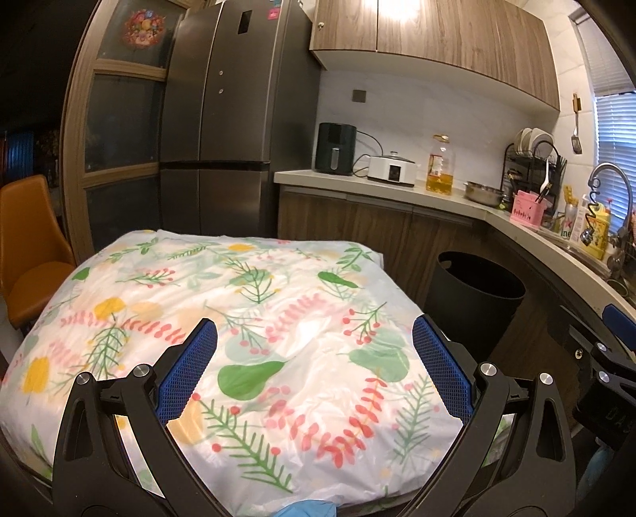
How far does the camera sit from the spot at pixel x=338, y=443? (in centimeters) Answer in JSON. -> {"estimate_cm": 19.3}
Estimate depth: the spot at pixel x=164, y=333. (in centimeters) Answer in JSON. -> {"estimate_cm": 26.9}
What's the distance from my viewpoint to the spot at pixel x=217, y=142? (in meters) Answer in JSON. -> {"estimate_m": 0.957}
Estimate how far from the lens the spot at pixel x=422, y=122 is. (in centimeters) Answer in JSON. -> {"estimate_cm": 126.1}
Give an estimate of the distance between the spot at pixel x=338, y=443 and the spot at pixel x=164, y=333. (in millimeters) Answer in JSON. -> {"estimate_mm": 255}
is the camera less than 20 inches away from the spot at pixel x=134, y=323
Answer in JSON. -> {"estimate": true}
